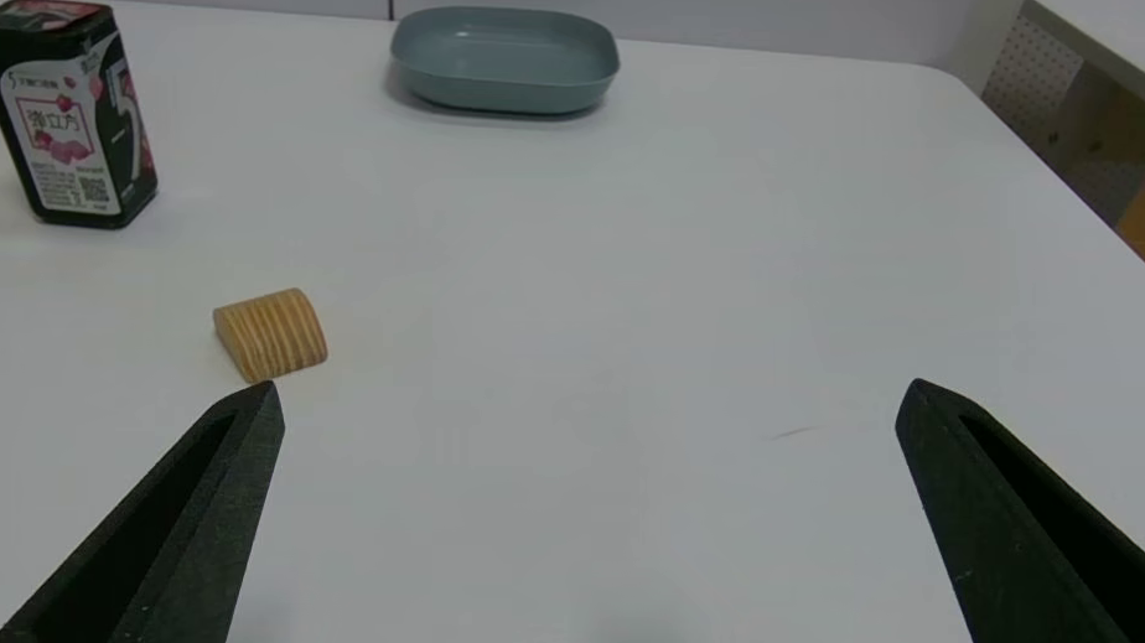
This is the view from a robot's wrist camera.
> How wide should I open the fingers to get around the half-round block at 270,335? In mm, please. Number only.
33
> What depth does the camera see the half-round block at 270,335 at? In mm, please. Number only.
278
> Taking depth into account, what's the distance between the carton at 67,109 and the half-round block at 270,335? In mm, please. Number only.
132
